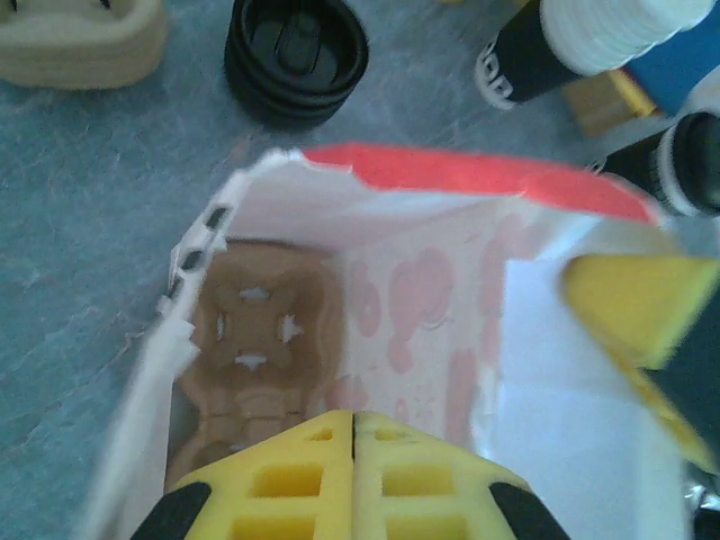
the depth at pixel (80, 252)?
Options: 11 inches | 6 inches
11 inches
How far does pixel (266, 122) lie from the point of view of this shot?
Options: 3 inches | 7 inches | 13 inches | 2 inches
13 inches
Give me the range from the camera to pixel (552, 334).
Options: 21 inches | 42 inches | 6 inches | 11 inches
6 inches
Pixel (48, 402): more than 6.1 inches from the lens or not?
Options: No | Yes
Yes
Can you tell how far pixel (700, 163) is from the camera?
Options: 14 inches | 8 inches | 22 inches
14 inches
